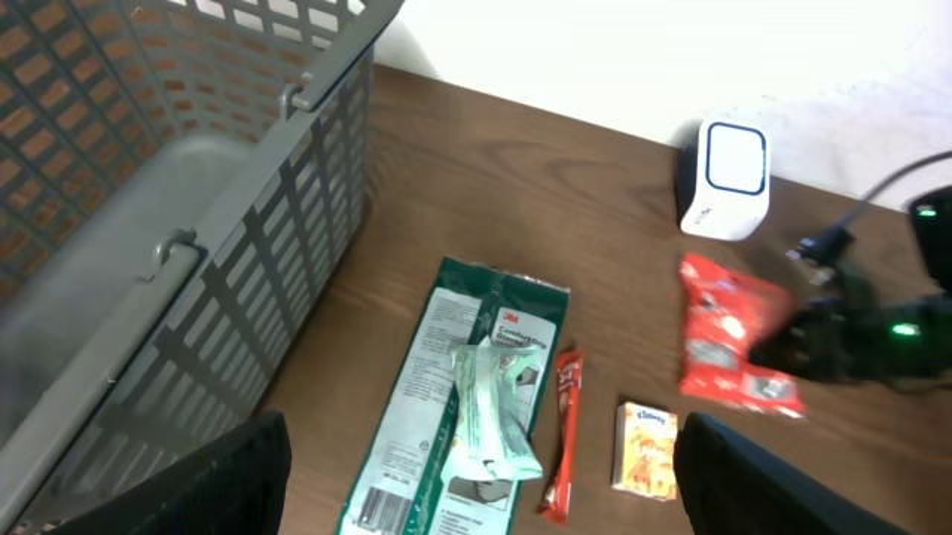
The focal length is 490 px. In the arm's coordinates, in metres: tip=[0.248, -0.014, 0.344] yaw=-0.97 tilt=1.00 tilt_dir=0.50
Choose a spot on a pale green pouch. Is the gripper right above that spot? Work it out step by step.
Pale green pouch: at (491, 451)
Going straight down, the gripper lands at: (410, 527)
Gap right in the image ≈ 0.060 m
Gap up in the image ≈ 0.054 m
Image right, in the arm's axes = (cos(yaw), sin(yaw)) = (cos(-0.97), sin(-0.97)) = (0.565, -0.825)
Image up, in the arm's axes = (-sin(yaw), cos(yaw)) = (0.825, 0.565)
Move = gap right × image right + gap up × image up = 0.060 × (0.565, -0.825) + 0.054 × (0.825, 0.565) = (0.078, -0.019) m
New position = tip + move = (0.248, -0.014) + (0.078, -0.019) = (0.326, -0.033) m
Distance to move = √(0.078² + (-0.019)²) = 0.080 m
Lined up (within 0.02 m)? 0.080 ≥ 0.02, so no
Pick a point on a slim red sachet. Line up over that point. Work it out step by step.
Slim red sachet: at (554, 507)
Going straight down, the gripper lands at: (410, 527)
Gap right in the image ≈ 0.117 m
Gap up in the image ≈ 0.015 m
Image right, in the arm's axes = (cos(yaw), sin(yaw)) = (cos(-0.97), sin(-0.97)) = (0.565, -0.825)
Image up, in the arm's axes = (-sin(yaw), cos(yaw)) = (0.825, 0.565)
Move = gap right × image right + gap up × image up = 0.117 × (0.565, -0.825) + 0.015 × (0.825, 0.565) = (0.078, -0.088) m
New position = tip + move = (0.248, -0.014) + (0.078, -0.088) = (0.326, -0.102) m
Distance to move = √(0.078² + (-0.088)²) = 0.118 m
Lined up before the move (within 0.02 m)? 0.118 ≥ 0.02, so no
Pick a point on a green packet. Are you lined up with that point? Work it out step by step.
Green packet: at (494, 303)
Going straight down, the gripper lands at: (410, 527)
Gap right in the image ≈ 0.070 m
Gap up in the image ≈ 0.204 m
Image right, in the arm's axes = (cos(yaw), sin(yaw)) = (cos(-0.97), sin(-0.97)) = (0.565, -0.825)
Image up, in the arm's axes = (-sin(yaw), cos(yaw)) = (0.825, 0.565)
Move = gap right × image right + gap up × image up = 0.070 × (0.565, -0.825) + 0.204 × (0.825, 0.565) = (0.208, 0.058) m
New position = tip + move = (0.248, -0.014) + (0.208, 0.058) = (0.456, 0.044) m
Distance to move = √(0.208² + 0.058²) = 0.216 m
Lined up (within 0.02 m)? 0.216 ≥ 0.02, so no
